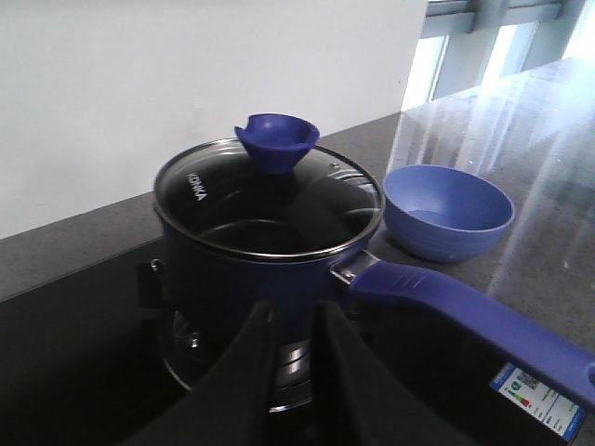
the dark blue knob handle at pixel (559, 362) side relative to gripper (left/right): right
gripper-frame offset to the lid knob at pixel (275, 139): 12 millimetres left, 1 millimetre up and 222 millimetres forward
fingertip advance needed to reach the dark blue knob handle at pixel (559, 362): 73 millimetres
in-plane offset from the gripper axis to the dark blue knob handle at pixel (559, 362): 120 millimetres right / 70 millimetres down
